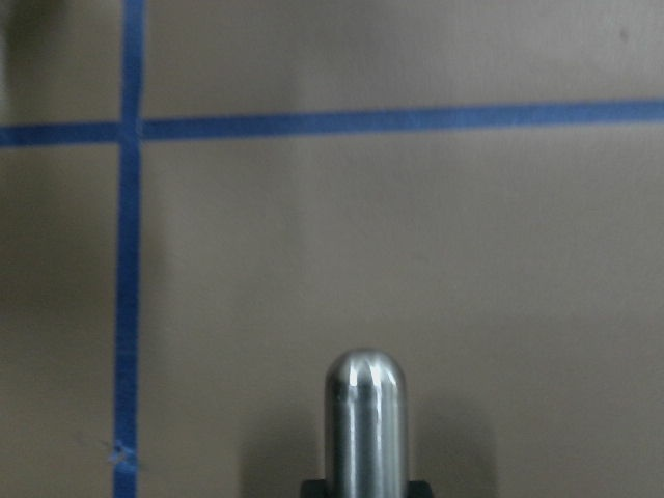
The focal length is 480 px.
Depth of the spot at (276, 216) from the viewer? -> 7.8 inches.
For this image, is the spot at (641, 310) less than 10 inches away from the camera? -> Yes.
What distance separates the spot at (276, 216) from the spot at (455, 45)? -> 4.0 inches.
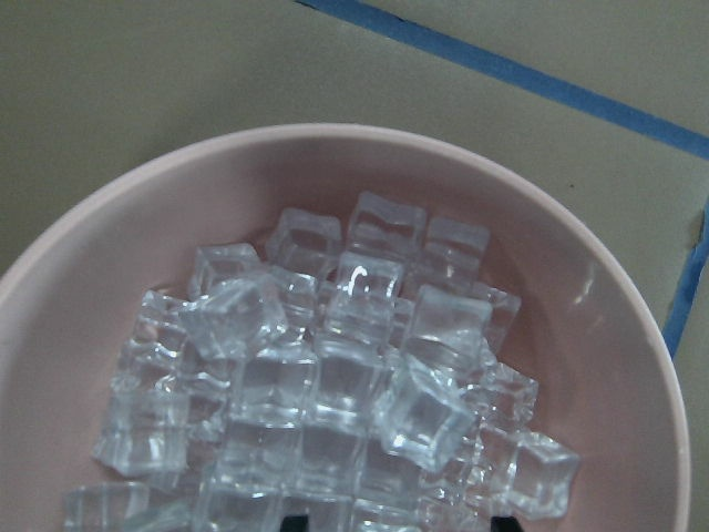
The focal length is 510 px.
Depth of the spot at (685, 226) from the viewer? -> 9.6 inches.
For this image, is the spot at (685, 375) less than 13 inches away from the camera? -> Yes.
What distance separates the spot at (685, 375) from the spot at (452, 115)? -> 6.7 inches.
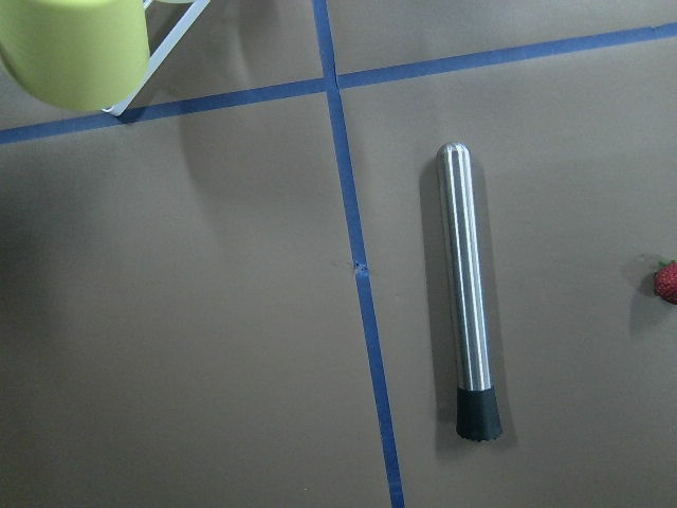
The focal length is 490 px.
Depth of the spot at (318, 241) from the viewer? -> 14.1 inches.
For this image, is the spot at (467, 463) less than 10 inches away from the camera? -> No.
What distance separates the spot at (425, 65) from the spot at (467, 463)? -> 11.6 inches.
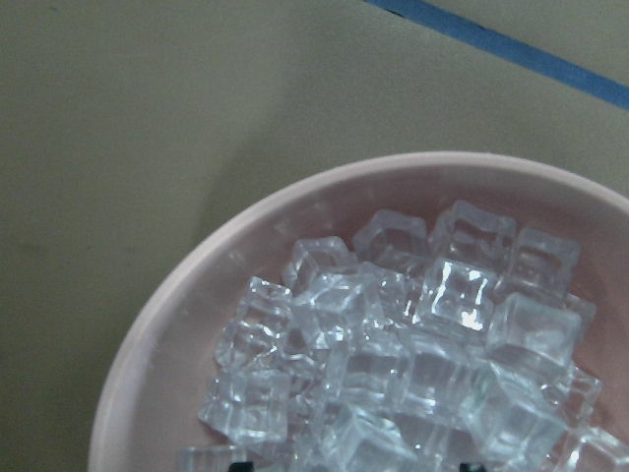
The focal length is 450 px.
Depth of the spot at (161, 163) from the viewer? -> 8.6 inches.
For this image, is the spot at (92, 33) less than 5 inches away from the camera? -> No.
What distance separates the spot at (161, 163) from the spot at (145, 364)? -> 4.5 inches.
